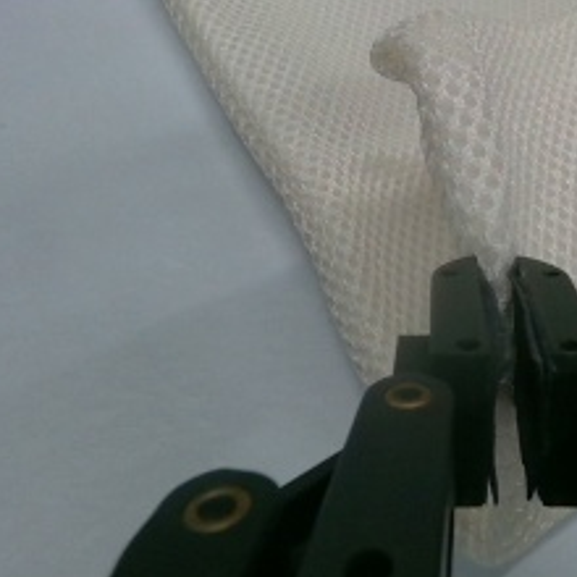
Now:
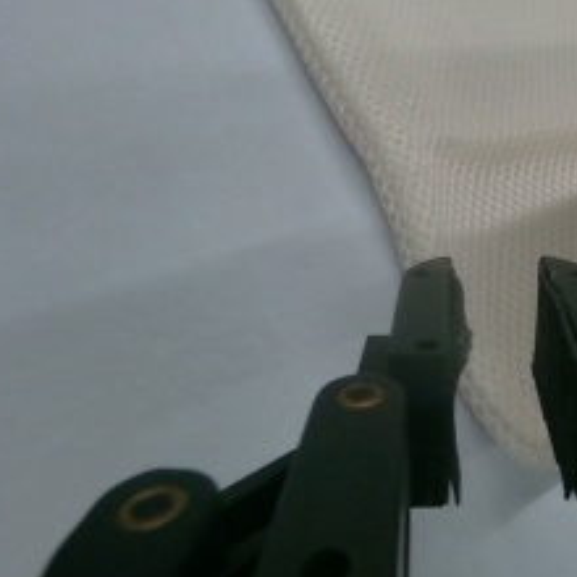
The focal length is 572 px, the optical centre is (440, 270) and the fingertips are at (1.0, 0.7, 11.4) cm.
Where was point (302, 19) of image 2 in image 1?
[204, 43]
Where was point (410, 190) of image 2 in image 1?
[329, 225]
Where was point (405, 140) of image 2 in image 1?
[320, 167]
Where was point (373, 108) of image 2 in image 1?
[283, 136]
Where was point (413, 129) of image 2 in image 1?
[331, 153]
